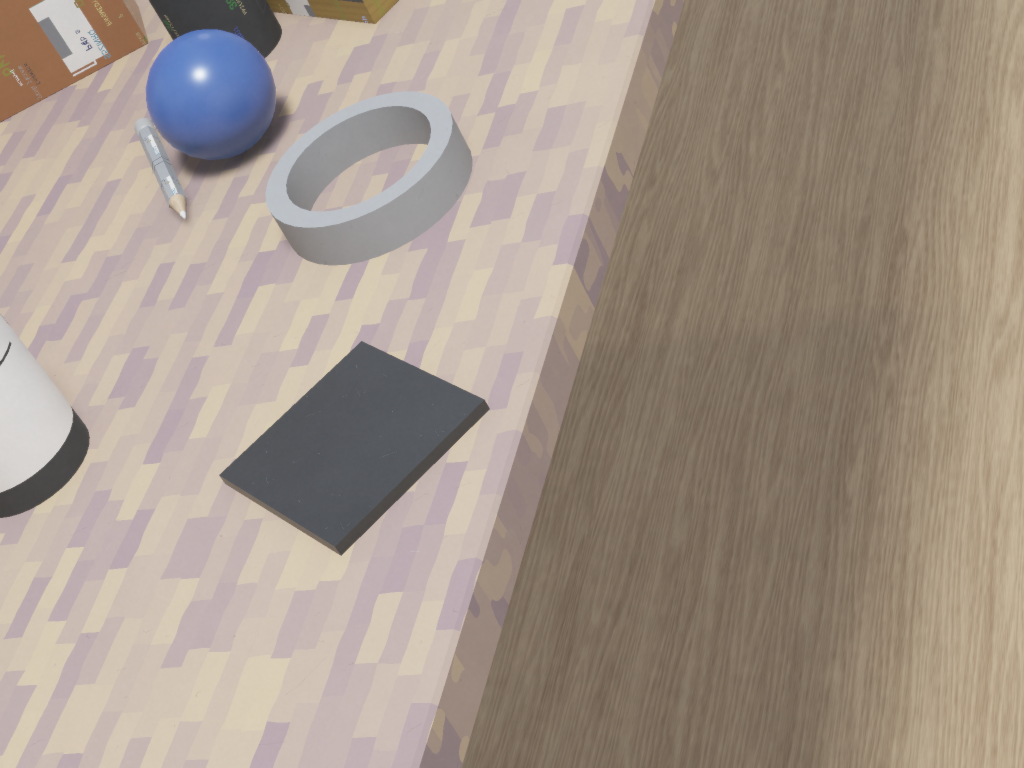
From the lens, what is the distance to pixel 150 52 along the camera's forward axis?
1.155m

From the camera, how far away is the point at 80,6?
1.140m

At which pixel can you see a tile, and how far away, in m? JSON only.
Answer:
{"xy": [353, 445], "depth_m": 0.807}

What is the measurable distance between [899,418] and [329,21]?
3.394 ft

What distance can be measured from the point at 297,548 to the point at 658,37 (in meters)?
0.344

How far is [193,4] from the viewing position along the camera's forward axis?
41.76 inches

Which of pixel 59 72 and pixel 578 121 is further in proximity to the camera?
pixel 59 72

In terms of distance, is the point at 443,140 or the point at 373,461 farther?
the point at 443,140

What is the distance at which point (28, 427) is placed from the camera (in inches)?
33.76

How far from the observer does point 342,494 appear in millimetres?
787

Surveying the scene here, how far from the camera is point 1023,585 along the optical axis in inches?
69.48

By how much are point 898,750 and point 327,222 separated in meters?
0.977

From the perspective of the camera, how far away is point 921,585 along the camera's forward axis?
1811 millimetres

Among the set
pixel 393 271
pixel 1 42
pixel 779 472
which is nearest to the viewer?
pixel 393 271

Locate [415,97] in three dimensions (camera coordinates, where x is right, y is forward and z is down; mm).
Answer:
(-47, 949, -139)

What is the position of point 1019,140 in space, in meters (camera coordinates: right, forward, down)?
(0.571, 2.205, -0.274)

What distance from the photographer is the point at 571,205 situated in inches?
34.53
